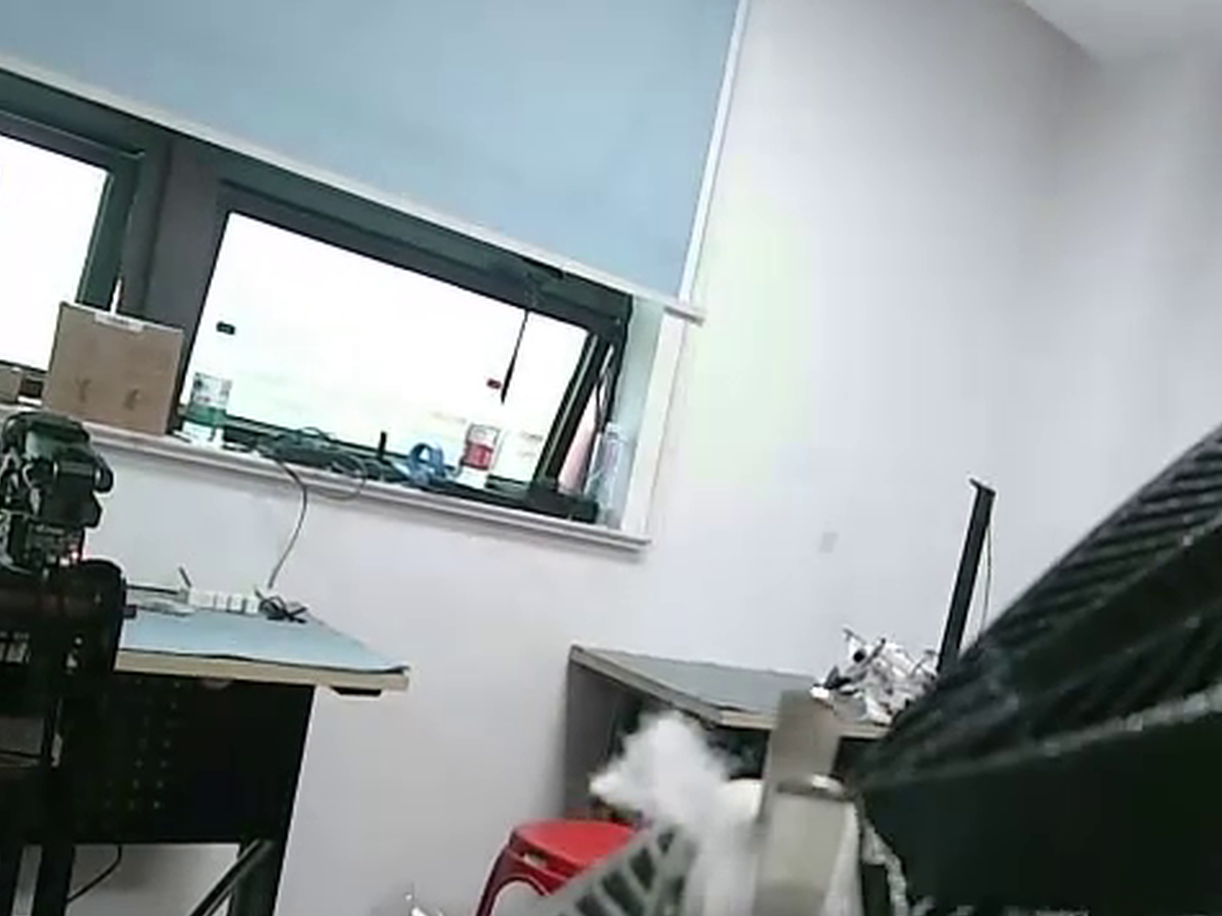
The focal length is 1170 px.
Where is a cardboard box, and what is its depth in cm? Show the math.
Location: (111, 366)
Edge pixels: (103, 423), (124, 317)
Apparent size = √((124 - 103)² + (423 - 317)²) = 108 px
True size ≈ 16.3 cm
Depth = focal length · true size / apparent size = 1170 · 16.3 / 108 = 176.6 cm
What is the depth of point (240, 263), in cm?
197.5
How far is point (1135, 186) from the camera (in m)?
2.855
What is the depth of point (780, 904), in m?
0.112
